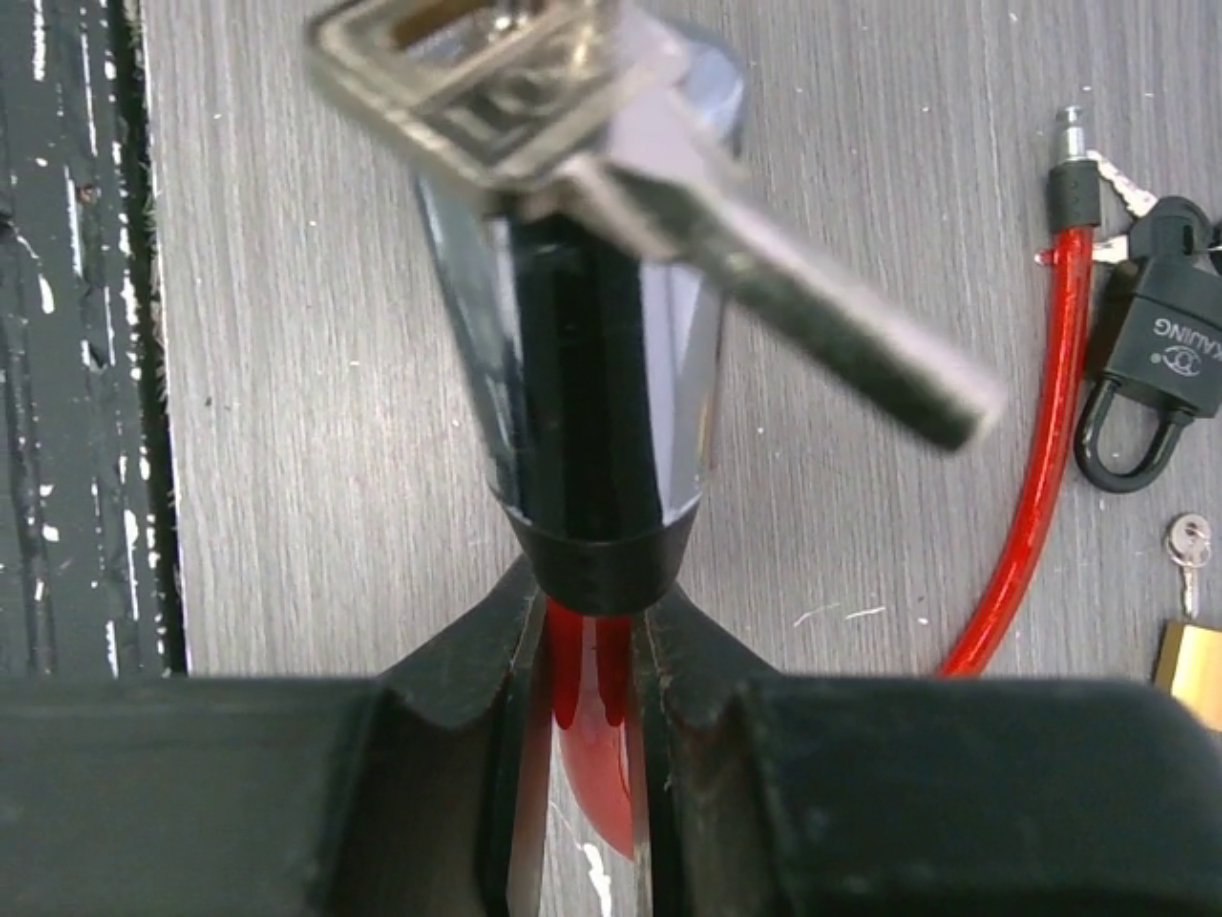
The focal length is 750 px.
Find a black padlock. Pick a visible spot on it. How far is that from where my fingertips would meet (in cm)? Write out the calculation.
Where the fingertips would meet: at (589, 557), depth ≈ 14.9 cm
Black padlock: at (1156, 363), depth ≈ 28.6 cm
Ahead = object depth - fingertip depth = 28.6 - 14.9 = 13.7 cm
Right of the fingertips ≈ 21.7 cm
Down from the fingertips ≈ -5.8 cm
Total distance = sqrt(ahead^2 + right^2 + down^2) = sqrt(13.7^2 + 21.7^2 + (-5.8)^2) = 26.3 cm
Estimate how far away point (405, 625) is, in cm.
28.9
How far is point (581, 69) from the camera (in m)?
0.054
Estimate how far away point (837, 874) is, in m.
0.029
